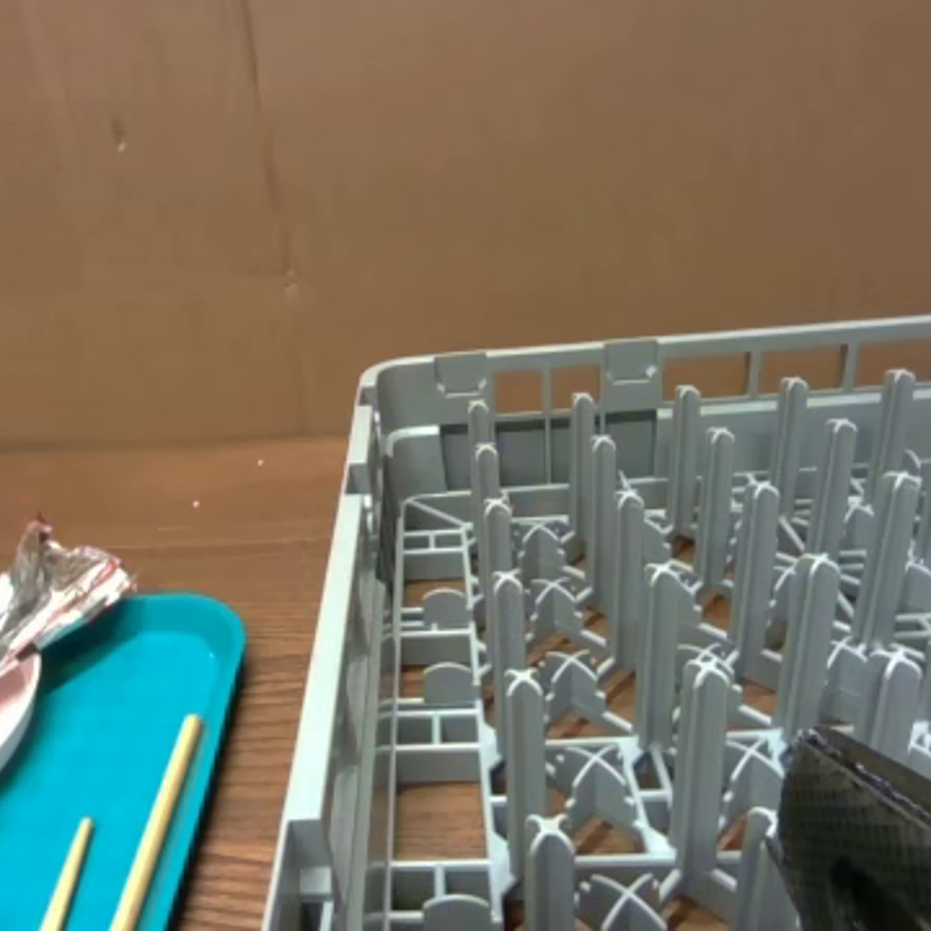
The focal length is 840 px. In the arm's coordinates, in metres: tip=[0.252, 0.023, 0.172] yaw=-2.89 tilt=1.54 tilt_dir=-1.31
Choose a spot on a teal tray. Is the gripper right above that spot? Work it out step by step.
Teal tray: pixel (146, 671)
Spot straight below the gripper: below the picture
Error right in the picture ≈ -0.132 m
Error up in the picture ≈ 0.247 m
Picture right, in the arm's axes = (cos(yaw), sin(yaw)) = (cos(-2.89), sin(-2.89)) = (-0.969, -0.249)
Picture up, in the arm's axes = (-sin(yaw), cos(yaw)) = (0.249, -0.969)
Move = error right × picture right + error up × picture up = -0.132 × (-0.969, -0.249) + 0.247 × (0.249, -0.969) = (0.189, -0.206) m
Target = tip + move = (0.252, 0.023) + (0.189, -0.206) = (0.441, -0.183) m
Distance to move = √(0.189² + (-0.206)²) = 0.280 m
Lined up (within 0.02 m)? 0.280 ≥ 0.02, so no
